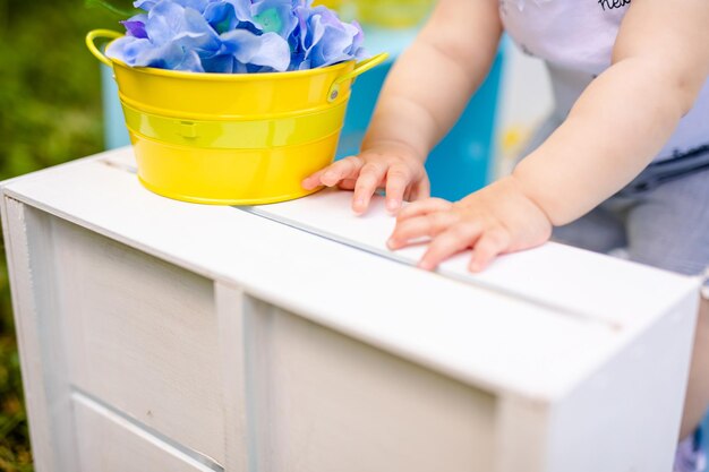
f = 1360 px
Input: Tell me the distance from the viewpoint to the yellow metal bucket. Answer in millimetres.
Output: 876 millimeters
